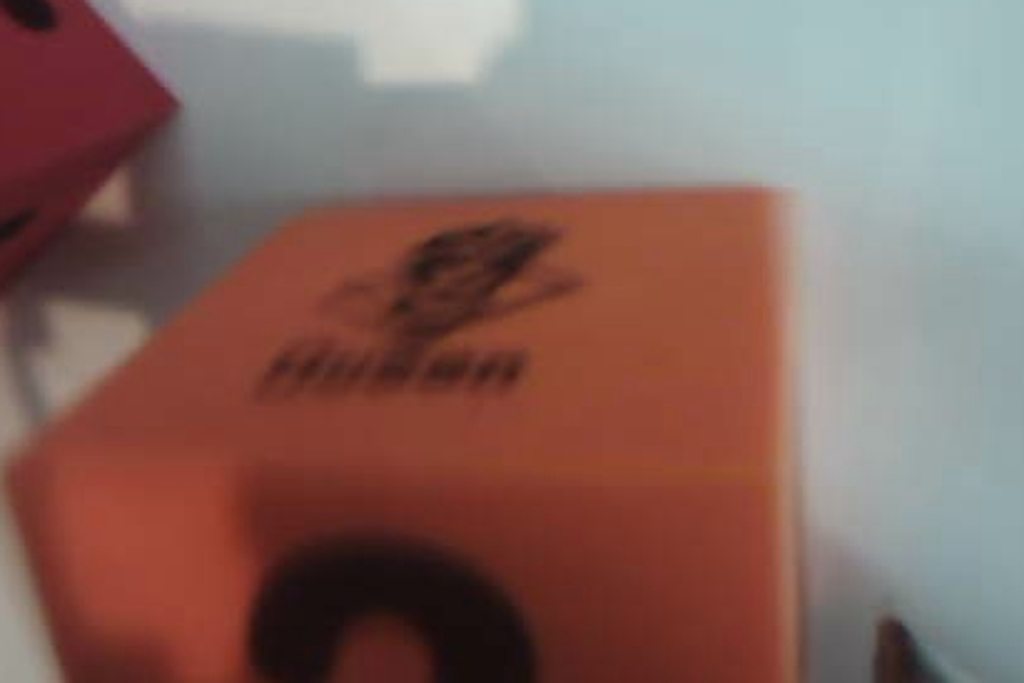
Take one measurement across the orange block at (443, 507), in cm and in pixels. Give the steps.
True span ≈ 4.9 cm
Edge pixels: (22, 523), (791, 495)
Span in the image = √((791 - 22)² + (523 - 495)²) = 770 px
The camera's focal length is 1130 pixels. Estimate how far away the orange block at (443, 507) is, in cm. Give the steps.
Distance = focal length · true span / span in the image = 1130 · 4.9 / 770 = 7.2 cm
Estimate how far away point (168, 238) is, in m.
0.129
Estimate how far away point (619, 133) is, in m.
0.111
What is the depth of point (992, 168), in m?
0.103
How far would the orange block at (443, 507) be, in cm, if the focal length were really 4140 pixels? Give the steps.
Distance = focal length · true span / span in the image = 4140 · 4.9 / 770 = 26.3 cm
